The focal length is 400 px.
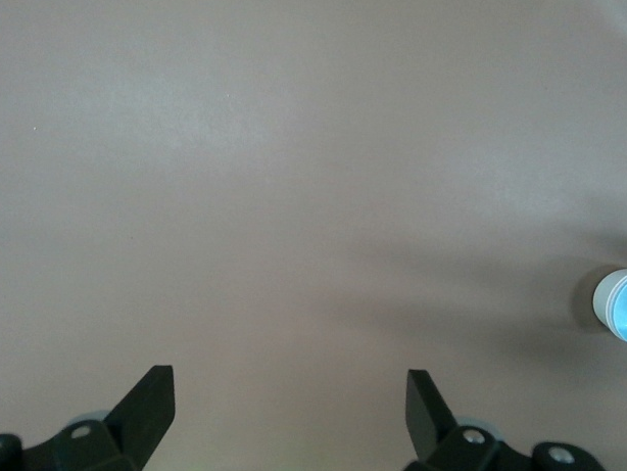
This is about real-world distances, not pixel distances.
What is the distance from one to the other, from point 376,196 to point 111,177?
1.300 feet

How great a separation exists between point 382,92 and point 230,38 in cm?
23.1

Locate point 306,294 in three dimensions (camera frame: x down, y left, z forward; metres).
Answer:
(0.093, 0.010, 0.618)

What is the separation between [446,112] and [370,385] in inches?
17.38

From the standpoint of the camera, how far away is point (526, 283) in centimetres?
62.2

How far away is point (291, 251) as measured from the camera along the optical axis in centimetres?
60.9

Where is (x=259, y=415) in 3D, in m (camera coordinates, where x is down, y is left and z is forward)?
(0.295, 0.088, 0.642)

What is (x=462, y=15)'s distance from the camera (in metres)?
0.568

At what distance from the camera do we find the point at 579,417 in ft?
2.123

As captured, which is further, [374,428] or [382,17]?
[374,428]

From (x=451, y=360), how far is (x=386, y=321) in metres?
0.127

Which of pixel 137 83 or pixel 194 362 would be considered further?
pixel 194 362

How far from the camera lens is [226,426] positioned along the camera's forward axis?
0.644m

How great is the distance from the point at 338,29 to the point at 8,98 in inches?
19.04

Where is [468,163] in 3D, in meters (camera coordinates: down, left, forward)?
(-0.108, -0.234, 0.597)

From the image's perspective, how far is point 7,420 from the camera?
636 millimetres

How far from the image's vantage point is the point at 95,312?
0.615 m

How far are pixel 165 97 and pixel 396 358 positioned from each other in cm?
53.1

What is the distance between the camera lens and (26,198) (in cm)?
59.0

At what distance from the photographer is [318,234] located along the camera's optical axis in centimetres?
60.7

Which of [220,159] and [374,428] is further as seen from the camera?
[374,428]
